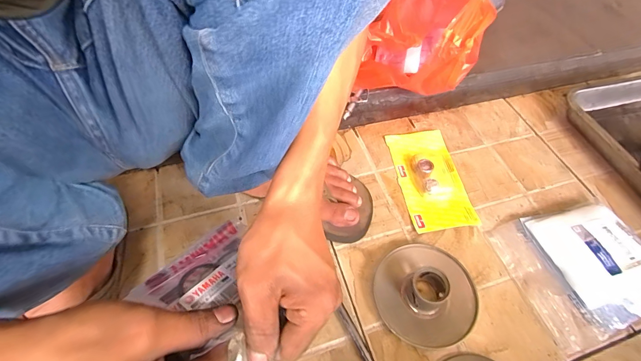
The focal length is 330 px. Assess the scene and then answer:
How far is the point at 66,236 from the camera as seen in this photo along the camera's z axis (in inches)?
10.95

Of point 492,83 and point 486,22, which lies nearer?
point 486,22

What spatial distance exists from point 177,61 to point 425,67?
0.348 m

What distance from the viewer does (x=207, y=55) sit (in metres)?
0.173

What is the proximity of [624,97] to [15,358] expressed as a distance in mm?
841

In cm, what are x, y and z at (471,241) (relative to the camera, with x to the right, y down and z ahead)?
(20.1, 8.1, 42.4)

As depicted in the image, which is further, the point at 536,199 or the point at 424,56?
the point at 424,56

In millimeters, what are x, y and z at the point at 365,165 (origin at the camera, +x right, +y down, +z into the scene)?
(70, -22, 497)

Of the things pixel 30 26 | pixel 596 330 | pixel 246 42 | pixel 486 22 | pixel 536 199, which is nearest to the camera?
pixel 246 42

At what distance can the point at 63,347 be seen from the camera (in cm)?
17.5

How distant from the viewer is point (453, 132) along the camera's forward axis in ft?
1.776

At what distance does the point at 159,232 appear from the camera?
424 mm

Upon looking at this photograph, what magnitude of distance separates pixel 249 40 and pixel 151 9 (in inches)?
2.55

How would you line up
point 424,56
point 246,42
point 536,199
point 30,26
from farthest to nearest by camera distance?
point 424,56 → point 536,199 → point 30,26 → point 246,42

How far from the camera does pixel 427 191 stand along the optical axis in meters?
0.462

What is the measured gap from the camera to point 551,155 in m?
0.518

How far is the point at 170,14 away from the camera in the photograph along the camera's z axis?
180 mm

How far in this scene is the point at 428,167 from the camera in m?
0.476

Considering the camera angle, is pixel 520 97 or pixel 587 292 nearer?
pixel 587 292

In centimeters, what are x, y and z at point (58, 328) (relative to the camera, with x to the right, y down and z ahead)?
(-13.7, 7.8, 18.1)

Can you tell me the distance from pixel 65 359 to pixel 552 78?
81.5 centimetres

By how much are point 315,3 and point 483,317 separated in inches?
14.80

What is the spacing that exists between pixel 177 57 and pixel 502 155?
488 mm
